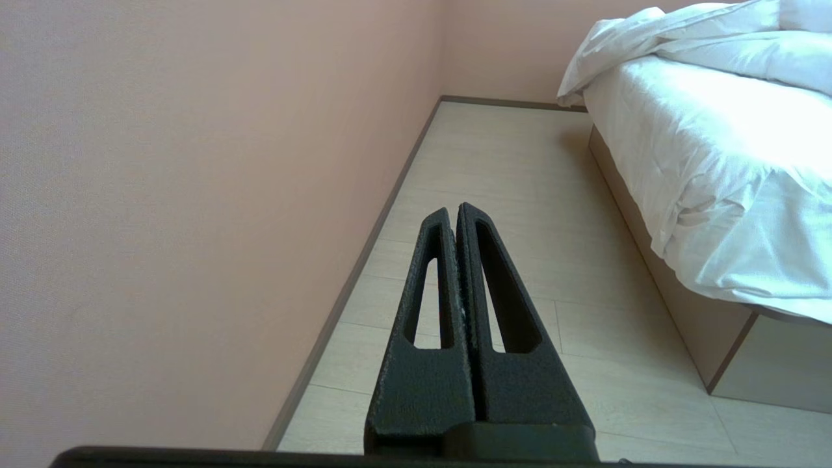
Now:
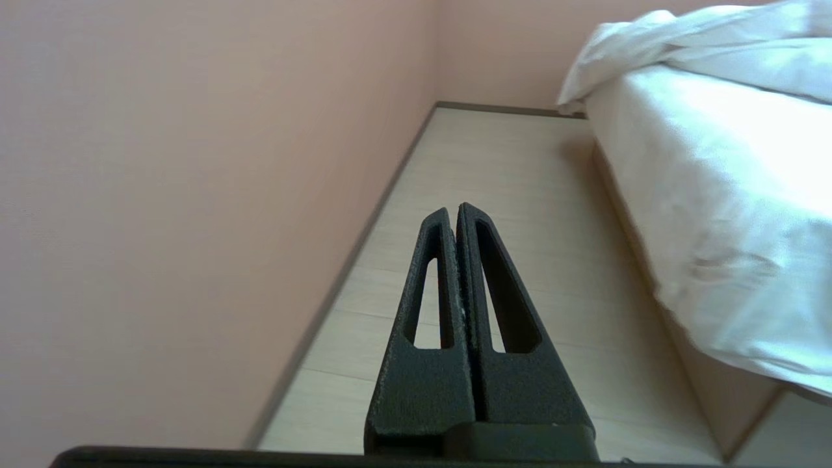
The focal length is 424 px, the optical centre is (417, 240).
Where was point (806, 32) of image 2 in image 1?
[776, 26]
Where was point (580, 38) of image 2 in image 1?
[580, 35]
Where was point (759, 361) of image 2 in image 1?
[732, 290]
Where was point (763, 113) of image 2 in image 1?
[738, 93]
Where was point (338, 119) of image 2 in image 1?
[368, 104]
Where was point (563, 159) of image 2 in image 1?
[563, 148]
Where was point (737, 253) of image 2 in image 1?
[713, 199]
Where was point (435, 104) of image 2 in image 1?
[441, 98]
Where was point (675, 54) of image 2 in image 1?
[664, 46]
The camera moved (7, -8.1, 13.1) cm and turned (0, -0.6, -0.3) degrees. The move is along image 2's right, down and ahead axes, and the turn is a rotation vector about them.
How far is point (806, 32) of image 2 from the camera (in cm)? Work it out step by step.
Same point in image 1: (776, 26)
Lens distortion: small
With the camera's turn undone = (776, 26) rotated by (0, 0.6, 0.3) degrees = (785, 26)
Shift in x = 785 - 806 = -21 px
Pixels from centre = 785 - 417 = 368 px
Depth = (focal length * move right - pixels from centre * move ahead) / shift = (424 * 7 - 368 * 13.1) / (-21) = (2968 - 4820.8) / (-21) = -1852.8 / (-21) = 88.2 cm
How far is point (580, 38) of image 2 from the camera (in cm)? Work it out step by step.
Same point in image 1: (580, 35)
Lens distortion: small
With the camera's turn undone = (580, 35) rotated by (0, 0.6, 0.3) degrees = (586, 35)
Shift in x = 586 - 580 = 6 px, too small to triangulate
Estimated depth ~ 235.0 cm
